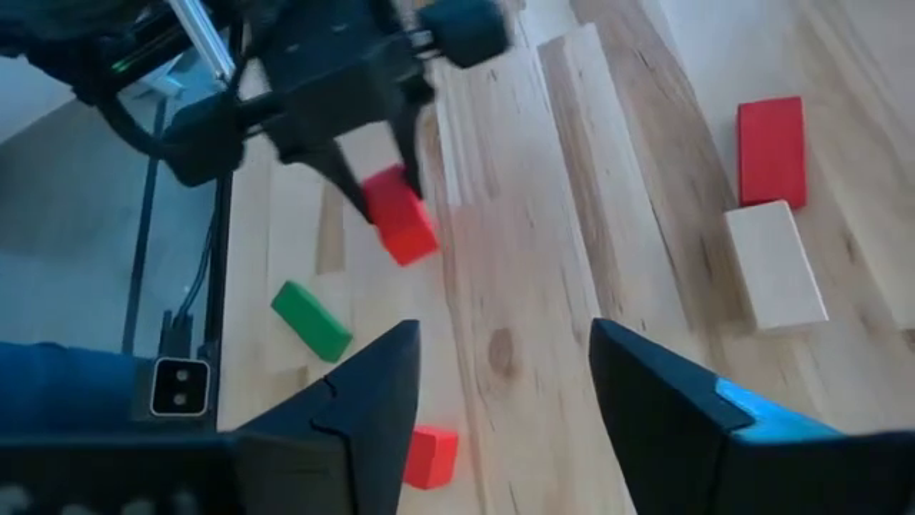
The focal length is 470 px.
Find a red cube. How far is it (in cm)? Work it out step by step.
Pixel: (398, 213)
Edge pixels: (377, 173), (420, 258)
Apparent size = sqrt((420 - 377)^2 + (258 - 173)^2) = 95 px
Actual size ≈ 6.2 cm
Depth = focal length * actual size / apparent size = 470 * 6.2 / 95 = 30.7 cm
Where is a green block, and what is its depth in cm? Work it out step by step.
Pixel: (296, 306)
Edge pixels: (299, 334), (324, 309)
Apparent size = sqrt((324 - 299)^2 + (334 - 309)^2) = 35 px
Actual size ≈ 2.7 cm
Depth = focal length * actual size / apparent size = 470 * 2.7 / 35 = 36.3 cm
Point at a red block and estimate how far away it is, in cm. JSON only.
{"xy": [769, 119], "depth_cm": 25.7}
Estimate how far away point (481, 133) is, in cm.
35.1
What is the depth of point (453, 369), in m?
0.304
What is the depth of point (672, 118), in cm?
29.4
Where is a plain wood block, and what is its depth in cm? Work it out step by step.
Pixel: (774, 265)
Edge pixels: (756, 206), (793, 325)
Apparent size = sqrt((793 - 756)^2 + (325 - 206)^2) = 125 px
Actual size ≈ 6.0 cm
Depth = focal length * actual size / apparent size = 470 * 6.0 / 125 = 22.6 cm
